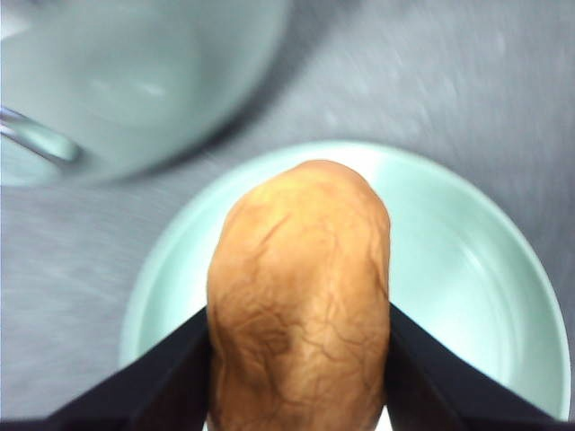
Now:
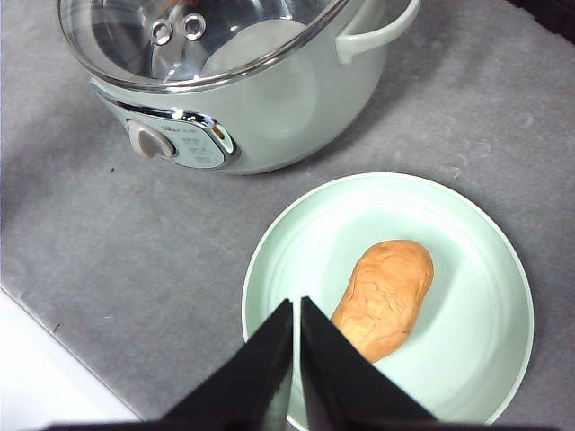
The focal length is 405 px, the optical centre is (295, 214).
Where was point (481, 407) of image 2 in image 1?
out of view
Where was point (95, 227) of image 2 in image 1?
out of view
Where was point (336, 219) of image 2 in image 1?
hidden
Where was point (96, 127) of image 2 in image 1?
out of view
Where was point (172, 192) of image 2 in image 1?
[18, 222]
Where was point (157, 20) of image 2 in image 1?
out of view
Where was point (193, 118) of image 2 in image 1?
out of view
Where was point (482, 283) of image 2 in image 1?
[477, 285]
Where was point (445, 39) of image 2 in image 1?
out of view
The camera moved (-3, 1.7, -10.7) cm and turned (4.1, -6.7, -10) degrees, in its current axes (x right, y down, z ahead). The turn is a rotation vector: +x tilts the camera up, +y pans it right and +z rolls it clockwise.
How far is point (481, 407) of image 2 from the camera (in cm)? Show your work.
Match in image 1: out of view, so can't triangulate
Estimated depth ≈ 26.3 cm
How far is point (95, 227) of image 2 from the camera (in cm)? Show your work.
Match in image 1: out of view, so can't triangulate
Estimated depth ≈ 39.7 cm
